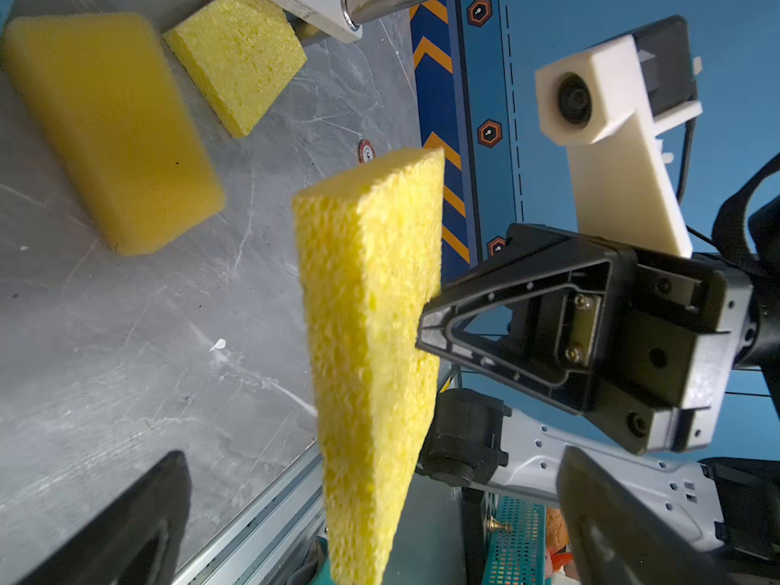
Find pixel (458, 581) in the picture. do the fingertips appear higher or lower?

The fingertips are higher in the picture.

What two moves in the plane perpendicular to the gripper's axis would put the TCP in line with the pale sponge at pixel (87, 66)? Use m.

To center the pale sponge at pixel (87, 66) on the tool axis, the gripper moves 0.141m to the left and 0.082m up.

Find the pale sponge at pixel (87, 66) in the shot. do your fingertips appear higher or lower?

The fingertips are lower in the shot.

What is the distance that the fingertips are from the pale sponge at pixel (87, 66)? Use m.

The gap between the jaw tips and the pale sponge at pixel (87, 66) is about 0.220m.

